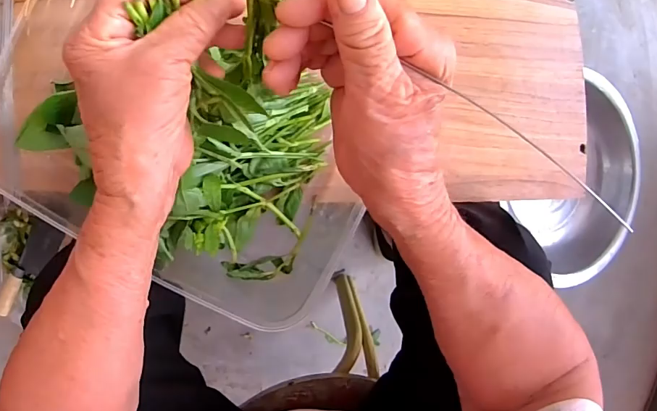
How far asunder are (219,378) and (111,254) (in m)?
0.63

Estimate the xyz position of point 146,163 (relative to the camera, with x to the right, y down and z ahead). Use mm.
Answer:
(-84, -19, 193)

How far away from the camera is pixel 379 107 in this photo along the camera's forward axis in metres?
0.18

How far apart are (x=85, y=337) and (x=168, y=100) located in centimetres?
13.7

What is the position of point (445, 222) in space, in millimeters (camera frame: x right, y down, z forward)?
(61, 10, 225)

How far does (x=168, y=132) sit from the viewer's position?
197mm

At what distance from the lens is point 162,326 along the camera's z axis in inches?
15.10

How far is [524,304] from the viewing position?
24.6 cm

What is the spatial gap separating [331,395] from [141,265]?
1.103 feet

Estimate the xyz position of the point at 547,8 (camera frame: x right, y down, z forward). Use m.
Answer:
(0.290, -0.220, 0.468)

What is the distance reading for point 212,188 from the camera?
0.38m

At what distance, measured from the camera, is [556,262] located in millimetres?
845

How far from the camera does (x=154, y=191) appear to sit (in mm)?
202

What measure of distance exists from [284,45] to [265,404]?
0.41m

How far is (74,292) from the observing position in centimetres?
20.5

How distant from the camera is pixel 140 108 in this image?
18.3 cm
